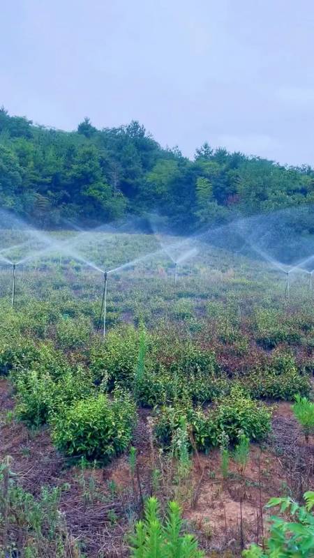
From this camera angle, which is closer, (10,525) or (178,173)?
(10,525)

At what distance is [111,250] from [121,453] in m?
23.1

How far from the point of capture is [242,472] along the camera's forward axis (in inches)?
196

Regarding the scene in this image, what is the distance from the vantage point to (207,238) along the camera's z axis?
120 ft

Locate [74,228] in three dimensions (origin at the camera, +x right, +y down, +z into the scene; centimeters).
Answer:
(-579, -354, 3559)

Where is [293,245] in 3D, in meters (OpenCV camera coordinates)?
(8.58, -2.08, 31.97)

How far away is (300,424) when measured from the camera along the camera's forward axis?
6270 millimetres

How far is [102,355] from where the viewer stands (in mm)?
8094

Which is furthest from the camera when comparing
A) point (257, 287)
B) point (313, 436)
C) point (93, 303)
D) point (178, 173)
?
point (178, 173)

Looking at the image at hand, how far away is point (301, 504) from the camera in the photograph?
14.8 feet

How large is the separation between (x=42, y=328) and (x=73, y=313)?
2551 millimetres

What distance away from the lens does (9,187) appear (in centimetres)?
3547

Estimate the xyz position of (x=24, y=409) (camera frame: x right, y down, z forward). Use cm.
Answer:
(-159, 157, 612)

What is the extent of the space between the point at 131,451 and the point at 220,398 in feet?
6.85

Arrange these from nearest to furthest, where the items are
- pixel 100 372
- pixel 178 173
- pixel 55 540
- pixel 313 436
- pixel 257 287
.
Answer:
1. pixel 55 540
2. pixel 313 436
3. pixel 100 372
4. pixel 257 287
5. pixel 178 173

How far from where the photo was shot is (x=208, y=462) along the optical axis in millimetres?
5426

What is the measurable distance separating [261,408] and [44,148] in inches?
1599

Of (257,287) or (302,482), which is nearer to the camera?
(302,482)

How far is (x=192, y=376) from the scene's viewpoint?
730cm

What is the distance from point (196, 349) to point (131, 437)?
10.7 feet

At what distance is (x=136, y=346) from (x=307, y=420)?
4.01 m

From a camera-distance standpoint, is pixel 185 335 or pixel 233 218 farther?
pixel 233 218

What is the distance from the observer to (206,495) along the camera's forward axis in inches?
189
